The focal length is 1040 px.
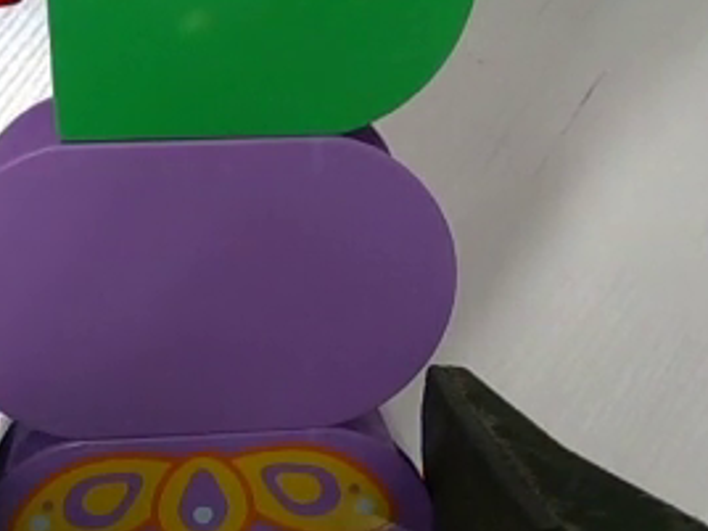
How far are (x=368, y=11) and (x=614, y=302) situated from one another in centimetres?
21.9

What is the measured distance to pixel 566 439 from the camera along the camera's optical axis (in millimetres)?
311

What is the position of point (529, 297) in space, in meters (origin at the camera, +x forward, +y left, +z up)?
(0.312, -0.051, -0.009)

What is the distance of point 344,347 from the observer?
0.130 metres

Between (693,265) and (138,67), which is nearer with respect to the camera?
(138,67)

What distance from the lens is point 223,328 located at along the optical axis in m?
0.125

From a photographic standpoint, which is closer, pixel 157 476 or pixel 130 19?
pixel 130 19

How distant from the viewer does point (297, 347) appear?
12.8 cm

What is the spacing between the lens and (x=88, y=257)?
118 mm

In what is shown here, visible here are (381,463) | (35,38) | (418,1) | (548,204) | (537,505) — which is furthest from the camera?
(548,204)

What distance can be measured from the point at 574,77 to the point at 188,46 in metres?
0.227

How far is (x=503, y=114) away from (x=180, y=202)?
0.692 feet

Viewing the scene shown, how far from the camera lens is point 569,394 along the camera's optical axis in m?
0.312

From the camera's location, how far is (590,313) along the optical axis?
0.315m

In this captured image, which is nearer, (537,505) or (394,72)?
(537,505)

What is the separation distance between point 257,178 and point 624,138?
8.79 inches

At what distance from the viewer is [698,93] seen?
0.325m

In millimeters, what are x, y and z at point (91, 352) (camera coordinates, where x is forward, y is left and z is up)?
(123, 32, -11)

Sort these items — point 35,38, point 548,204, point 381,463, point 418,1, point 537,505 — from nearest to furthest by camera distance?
1. point 537,505
2. point 418,1
3. point 381,463
4. point 35,38
5. point 548,204

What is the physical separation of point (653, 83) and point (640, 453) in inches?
4.35

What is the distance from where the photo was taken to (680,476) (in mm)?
315

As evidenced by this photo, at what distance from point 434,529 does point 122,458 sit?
4.3 cm

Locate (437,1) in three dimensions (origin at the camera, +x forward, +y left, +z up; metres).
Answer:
(0.115, -0.009, 0.029)
